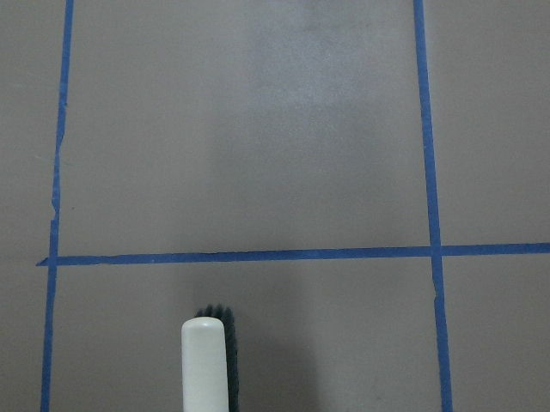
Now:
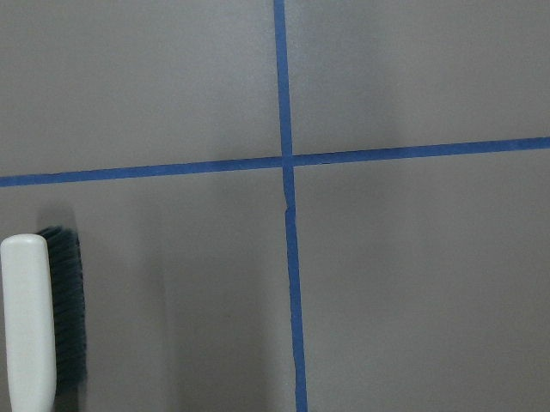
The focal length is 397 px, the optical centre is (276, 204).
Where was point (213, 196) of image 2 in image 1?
[364, 282]
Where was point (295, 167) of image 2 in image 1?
[444, 257]
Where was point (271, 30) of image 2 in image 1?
[419, 128]
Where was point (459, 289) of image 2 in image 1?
out of view
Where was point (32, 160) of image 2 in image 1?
[190, 240]
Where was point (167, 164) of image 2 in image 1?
[319, 249]
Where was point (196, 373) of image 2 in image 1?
out of view
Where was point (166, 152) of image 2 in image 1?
[318, 237]
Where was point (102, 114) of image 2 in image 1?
[258, 200]
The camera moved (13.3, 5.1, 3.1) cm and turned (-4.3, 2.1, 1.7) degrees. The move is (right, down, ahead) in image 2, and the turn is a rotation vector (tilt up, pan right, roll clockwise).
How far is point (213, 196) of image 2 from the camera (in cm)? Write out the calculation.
In image 1: (364, 282)
Lens distortion: small
Corrected for the turn = (364, 282) rotated by (4.3, -2.1, -1.7) degrees = (350, 249)
Disparity in x = 350 − 213 = 137 px
Pixels from centre = 350 − 276 = 74 px
Depth = (focal length × move right − pixels from centre × move ahead) ÷ disparity = (397 × 13.3 − 74 × 3.1) ÷ 137 = (5280.1 − 229.4) ÷ 137 = 5050.7 ÷ 137 = 36.9 cm
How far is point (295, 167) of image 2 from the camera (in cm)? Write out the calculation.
In image 1: (444, 257)
Lens distortion: small
Corrected for the turn = (444, 257) rotated by (4.3, -2.1, -1.7) degrees = (427, 222)
Disparity in x = 427 − 295 = 132 px
Pixels from centre = 427 − 276 = 151 px
Depth = (focal length × move right − pixels from centre × move ahead) ÷ disparity = (397 × 13.3 − 151 × 3.1) ÷ 132 = (5280.1 − 468.1) ÷ 132 = 4812 ÷ 132 = 36.5 cm
